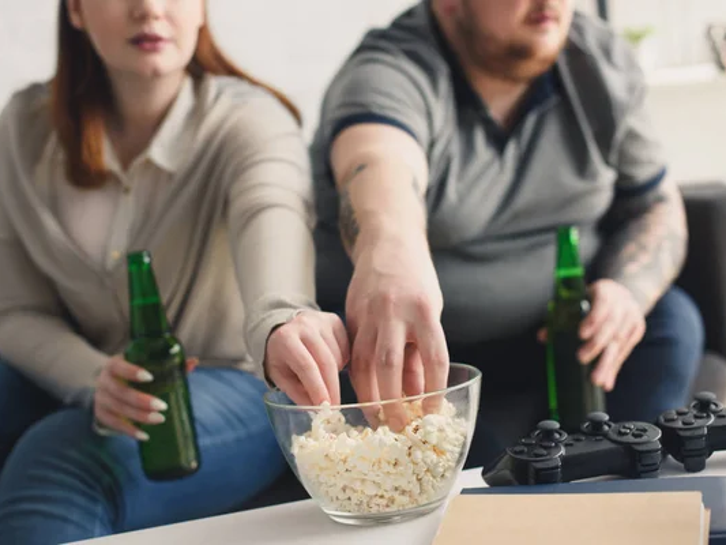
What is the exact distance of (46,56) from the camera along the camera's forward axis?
6.95 ft

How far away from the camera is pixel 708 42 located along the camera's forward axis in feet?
8.40

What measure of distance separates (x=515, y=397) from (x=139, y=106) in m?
0.67

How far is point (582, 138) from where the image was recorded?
139cm

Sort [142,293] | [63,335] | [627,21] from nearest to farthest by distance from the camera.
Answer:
1. [142,293]
2. [63,335]
3. [627,21]

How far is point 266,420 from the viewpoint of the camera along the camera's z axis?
112 centimetres

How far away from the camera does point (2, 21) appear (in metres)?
2.06

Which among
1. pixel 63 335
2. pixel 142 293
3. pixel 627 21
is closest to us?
pixel 142 293

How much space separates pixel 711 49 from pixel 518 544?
2306mm

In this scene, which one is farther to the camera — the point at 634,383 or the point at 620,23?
the point at 620,23

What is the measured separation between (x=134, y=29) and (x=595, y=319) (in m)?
0.72

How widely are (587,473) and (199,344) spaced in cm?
68

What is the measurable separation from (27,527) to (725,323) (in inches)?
44.0

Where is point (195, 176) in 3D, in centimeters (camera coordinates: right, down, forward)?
(-23, -13, 125)

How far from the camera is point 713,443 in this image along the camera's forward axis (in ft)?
2.40

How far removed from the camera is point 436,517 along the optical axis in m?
0.68

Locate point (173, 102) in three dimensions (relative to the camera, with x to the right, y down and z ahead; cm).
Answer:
(-27, -24, 132)

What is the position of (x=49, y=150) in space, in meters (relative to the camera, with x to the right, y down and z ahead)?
(-0.46, -0.18, 1.35)

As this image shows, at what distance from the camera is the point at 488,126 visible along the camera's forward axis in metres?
1.37

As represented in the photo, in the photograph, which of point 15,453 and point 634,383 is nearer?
point 15,453

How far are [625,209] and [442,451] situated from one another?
0.92 meters

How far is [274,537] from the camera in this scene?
69 cm

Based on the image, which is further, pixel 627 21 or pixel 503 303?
pixel 627 21
